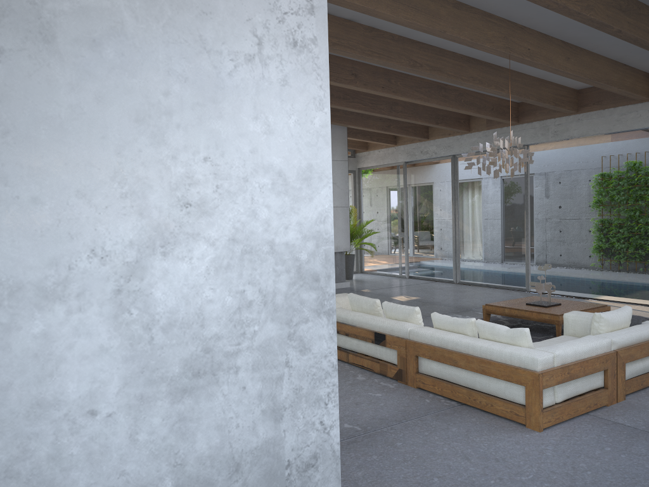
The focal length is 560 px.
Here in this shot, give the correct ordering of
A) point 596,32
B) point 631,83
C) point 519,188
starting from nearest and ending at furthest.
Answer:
1. point 596,32
2. point 631,83
3. point 519,188

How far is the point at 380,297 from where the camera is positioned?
10385mm

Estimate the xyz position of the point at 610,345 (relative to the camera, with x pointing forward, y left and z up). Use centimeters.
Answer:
(446, -227, -81)

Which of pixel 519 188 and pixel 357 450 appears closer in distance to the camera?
pixel 357 450

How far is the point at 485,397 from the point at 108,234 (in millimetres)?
3600

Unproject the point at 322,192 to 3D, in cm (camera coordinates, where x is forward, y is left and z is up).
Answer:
(183, 1, 17)

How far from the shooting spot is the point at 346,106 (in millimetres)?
9642

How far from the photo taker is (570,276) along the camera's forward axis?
13263 millimetres

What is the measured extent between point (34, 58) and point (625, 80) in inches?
335

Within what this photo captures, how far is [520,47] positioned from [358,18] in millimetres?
1961

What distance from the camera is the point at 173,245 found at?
1.56 meters

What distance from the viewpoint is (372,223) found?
1428 centimetres

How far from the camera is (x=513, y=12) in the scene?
251 inches

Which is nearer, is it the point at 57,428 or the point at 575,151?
the point at 57,428

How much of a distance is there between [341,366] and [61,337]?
4590 mm

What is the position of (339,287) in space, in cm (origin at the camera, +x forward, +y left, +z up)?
(1185, -31, -93)

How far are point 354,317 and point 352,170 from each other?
9146mm

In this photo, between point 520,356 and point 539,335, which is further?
point 539,335

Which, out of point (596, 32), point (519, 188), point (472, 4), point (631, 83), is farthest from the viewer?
point (519, 188)

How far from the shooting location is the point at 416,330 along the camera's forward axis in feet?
16.5

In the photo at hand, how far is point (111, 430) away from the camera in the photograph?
1.49 metres

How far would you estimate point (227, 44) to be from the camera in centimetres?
164

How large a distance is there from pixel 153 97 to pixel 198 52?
7.5 inches
